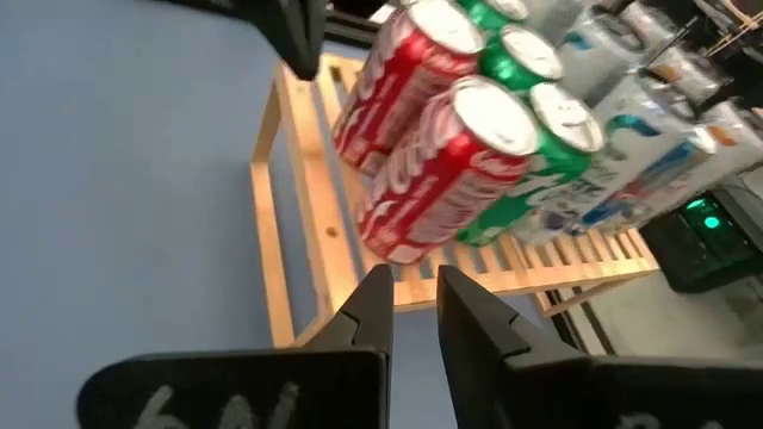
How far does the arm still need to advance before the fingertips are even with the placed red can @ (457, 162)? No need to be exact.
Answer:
9 centimetres
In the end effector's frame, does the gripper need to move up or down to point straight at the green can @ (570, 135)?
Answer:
up
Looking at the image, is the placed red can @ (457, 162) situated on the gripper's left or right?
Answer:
right
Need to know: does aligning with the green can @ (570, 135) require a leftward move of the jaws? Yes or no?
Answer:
no
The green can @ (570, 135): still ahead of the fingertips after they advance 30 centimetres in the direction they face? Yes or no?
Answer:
no
